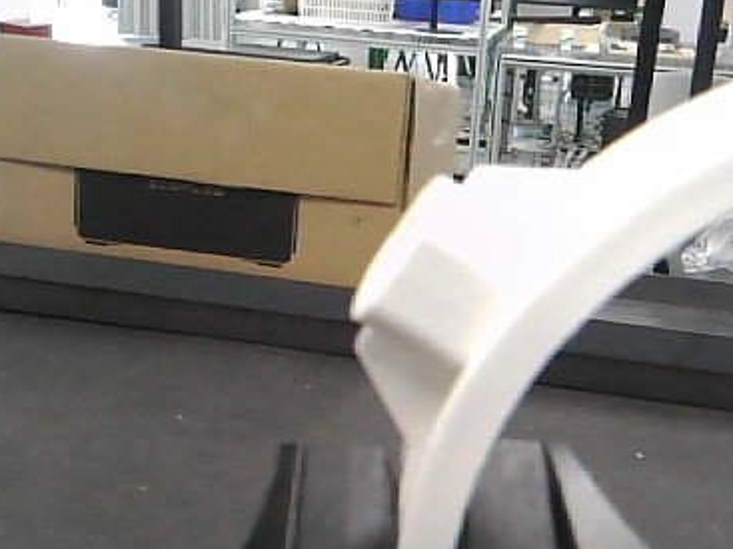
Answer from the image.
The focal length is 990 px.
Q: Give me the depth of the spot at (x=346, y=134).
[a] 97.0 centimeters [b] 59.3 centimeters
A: a
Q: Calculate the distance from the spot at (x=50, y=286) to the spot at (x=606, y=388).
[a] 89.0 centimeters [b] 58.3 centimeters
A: b
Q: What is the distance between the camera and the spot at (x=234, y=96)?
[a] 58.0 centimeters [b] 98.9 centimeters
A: b
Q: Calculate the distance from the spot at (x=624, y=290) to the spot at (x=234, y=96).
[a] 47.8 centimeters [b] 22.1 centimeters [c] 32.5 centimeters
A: a
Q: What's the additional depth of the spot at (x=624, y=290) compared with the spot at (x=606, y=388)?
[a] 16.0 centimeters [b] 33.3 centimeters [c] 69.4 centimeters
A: a
